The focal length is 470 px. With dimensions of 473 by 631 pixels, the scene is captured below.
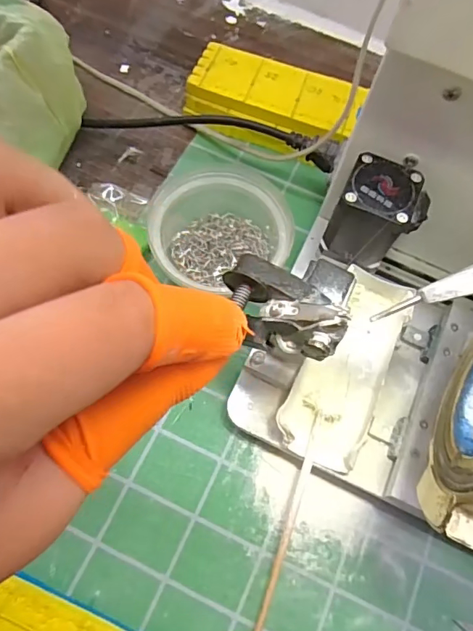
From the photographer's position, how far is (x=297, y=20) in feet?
1.600

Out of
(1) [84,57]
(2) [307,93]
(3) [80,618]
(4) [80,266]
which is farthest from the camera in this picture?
(1) [84,57]

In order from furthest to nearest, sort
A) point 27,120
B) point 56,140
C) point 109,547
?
point 56,140
point 27,120
point 109,547

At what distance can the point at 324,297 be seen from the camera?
0.744 feet

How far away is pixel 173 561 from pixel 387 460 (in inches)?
5.84

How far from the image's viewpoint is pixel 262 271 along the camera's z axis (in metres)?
0.221

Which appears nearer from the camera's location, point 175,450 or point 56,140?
point 175,450

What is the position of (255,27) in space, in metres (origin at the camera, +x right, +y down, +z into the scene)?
(0.019, -0.290, 0.477)

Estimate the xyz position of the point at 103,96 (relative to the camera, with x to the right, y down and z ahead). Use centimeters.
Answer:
(-12.0, -19.8, 42.7)

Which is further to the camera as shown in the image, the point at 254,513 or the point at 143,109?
the point at 143,109

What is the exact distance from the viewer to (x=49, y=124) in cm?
34.5

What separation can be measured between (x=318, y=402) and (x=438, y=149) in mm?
171

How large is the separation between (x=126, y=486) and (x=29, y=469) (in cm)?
20.6

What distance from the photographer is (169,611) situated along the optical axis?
283 millimetres

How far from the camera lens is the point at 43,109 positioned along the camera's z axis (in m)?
0.334

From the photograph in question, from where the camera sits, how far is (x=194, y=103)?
40.6cm

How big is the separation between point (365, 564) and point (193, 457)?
0.422 ft

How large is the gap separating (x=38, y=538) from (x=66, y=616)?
0.619ft

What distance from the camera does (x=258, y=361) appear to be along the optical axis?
315mm

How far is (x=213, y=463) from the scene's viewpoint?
0.317 m

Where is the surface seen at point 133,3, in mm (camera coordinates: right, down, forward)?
(-103, -314, 477)

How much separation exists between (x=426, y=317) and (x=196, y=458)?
192 mm

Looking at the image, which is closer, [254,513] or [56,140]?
[254,513]
